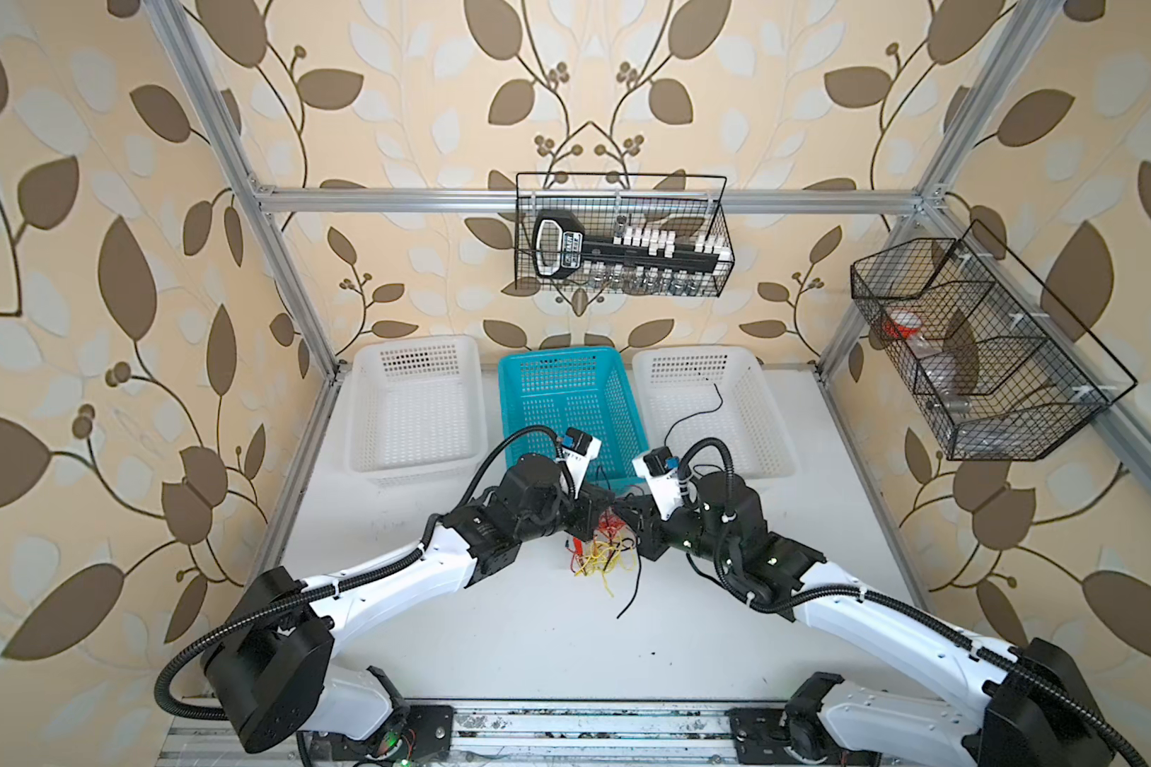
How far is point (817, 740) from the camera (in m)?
0.645
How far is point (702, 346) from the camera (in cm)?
120.2
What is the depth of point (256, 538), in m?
0.988
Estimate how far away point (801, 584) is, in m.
0.557
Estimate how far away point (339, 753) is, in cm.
73.4
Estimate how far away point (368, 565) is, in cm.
50.4
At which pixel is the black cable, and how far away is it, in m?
(714, 410), 1.123 m
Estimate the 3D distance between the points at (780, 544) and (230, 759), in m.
0.806
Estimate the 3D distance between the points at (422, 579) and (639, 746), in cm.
46.0
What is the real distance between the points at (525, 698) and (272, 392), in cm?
74.8
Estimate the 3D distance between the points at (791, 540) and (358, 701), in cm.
52.7
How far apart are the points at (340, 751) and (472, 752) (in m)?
0.185
